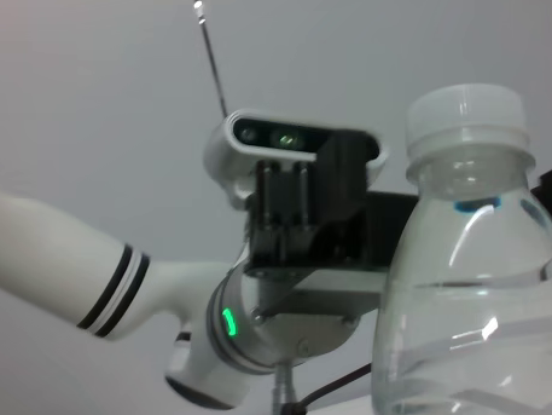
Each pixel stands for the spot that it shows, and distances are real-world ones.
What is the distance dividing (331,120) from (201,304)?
39.5cm

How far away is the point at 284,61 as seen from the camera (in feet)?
2.543

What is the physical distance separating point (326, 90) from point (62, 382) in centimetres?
40.6

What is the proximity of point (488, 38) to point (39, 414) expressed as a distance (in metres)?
0.616

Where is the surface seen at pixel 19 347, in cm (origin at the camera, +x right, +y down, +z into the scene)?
(-25.4, 13.9, 75.6)

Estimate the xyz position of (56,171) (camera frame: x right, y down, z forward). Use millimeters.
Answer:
(-220, -37, 751)

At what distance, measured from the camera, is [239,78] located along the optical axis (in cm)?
77.2

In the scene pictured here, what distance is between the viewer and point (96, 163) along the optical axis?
756mm

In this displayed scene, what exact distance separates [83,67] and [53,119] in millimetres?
60

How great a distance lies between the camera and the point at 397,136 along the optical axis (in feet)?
2.605

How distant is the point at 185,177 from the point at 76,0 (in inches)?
8.09

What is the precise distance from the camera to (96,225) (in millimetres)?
759

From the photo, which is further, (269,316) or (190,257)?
(190,257)

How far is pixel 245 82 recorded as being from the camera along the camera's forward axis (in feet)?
2.536

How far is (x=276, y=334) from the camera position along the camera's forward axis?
38.1 centimetres

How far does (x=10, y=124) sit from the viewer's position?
0.741 m

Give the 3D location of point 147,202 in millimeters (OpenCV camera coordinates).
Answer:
(-132, -5, 767)

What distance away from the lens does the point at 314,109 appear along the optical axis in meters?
0.783

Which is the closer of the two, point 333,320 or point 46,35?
point 333,320

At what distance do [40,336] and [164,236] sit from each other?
6.14 inches

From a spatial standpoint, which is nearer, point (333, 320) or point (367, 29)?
point (333, 320)
